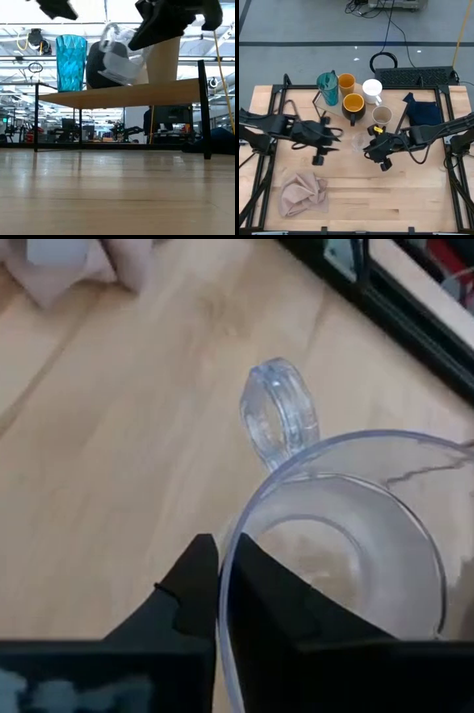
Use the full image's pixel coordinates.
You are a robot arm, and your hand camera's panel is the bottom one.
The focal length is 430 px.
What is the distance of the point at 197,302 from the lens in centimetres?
37.9

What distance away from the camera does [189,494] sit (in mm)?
313

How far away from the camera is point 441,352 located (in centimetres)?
56.8

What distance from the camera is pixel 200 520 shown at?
0.312m

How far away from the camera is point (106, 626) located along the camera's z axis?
9.85 inches

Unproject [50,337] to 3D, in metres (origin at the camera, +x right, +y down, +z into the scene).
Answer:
(-0.133, -0.099, 0.288)

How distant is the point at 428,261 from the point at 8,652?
777 mm

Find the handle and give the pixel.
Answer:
(276,404)

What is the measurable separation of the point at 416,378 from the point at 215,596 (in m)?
0.536

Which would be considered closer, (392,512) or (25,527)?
(392,512)

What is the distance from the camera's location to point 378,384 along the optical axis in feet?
1.629

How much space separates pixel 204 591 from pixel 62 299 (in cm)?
30.3

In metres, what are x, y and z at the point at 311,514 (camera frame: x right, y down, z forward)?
(0.024, 0.013, 0.147)

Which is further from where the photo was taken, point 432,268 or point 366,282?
point 432,268

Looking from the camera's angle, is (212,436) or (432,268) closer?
(212,436)

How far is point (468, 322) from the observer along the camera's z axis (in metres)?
0.664

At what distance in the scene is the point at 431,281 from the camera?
0.638 m

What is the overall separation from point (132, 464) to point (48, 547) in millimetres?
82
